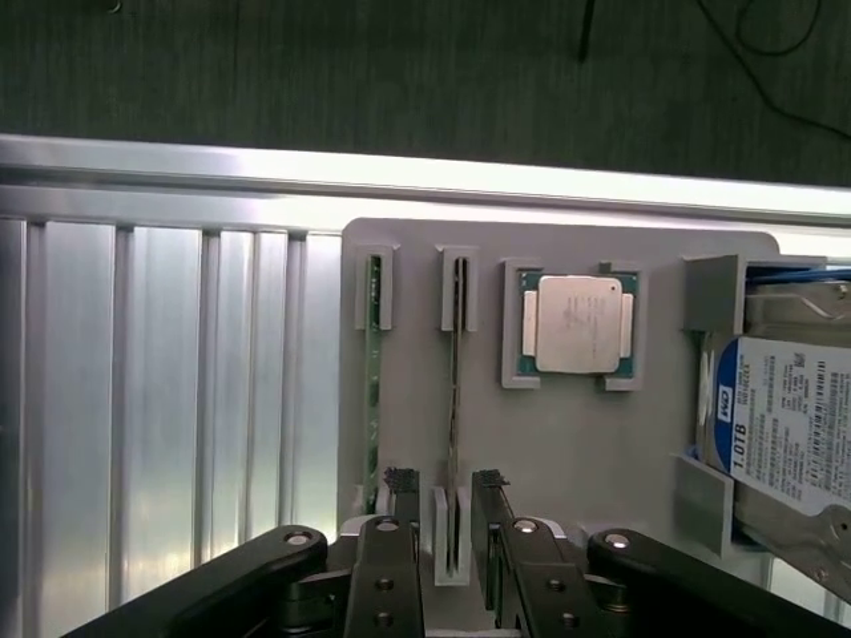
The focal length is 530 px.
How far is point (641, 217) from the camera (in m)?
0.25
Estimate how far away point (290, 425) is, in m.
0.25
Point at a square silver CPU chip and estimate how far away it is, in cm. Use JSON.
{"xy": [572, 315], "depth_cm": 22.9}
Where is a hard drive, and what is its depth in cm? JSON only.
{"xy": [775, 384], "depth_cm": 19.2}
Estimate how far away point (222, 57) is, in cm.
104.7
